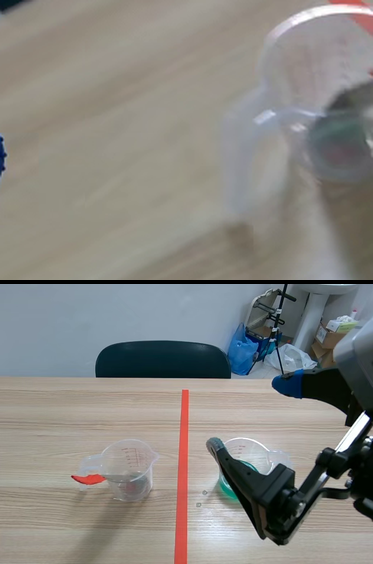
[request] please estimate depth for the point at x=61, y=68
Answer in inches. A rough figure will do.
[reply] ~22 inches
[request] please estimate depth for the point at x=370, y=26
Answer in inches. A rough figure will do.
[reply] ~14 inches
[request] please estimate depth for the point at x=153, y=244
Answer in inches. A rough figure will do.
[reply] ~16 inches
[request] please estimate depth for the point at x=108, y=78
Answer in inches. A rough figure will do.
[reply] ~20 inches
